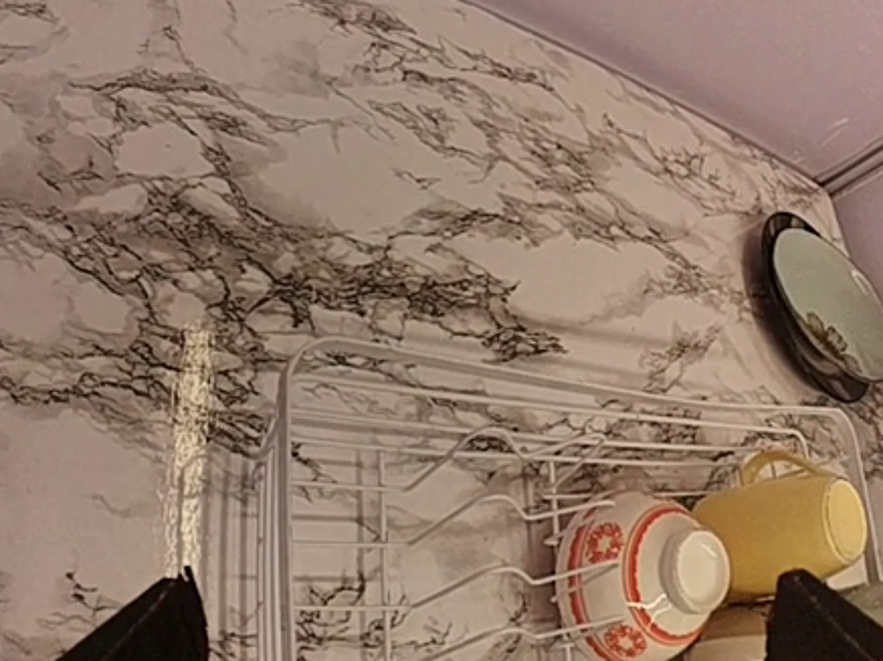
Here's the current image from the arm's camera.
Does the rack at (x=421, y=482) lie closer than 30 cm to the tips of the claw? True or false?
True.
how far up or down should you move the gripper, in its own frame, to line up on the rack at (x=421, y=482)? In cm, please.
15.4 cm down.
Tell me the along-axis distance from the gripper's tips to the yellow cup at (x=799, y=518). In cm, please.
Approx. 20.1 cm.
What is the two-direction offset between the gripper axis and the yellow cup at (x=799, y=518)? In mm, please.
189 mm right, 197 mm down.
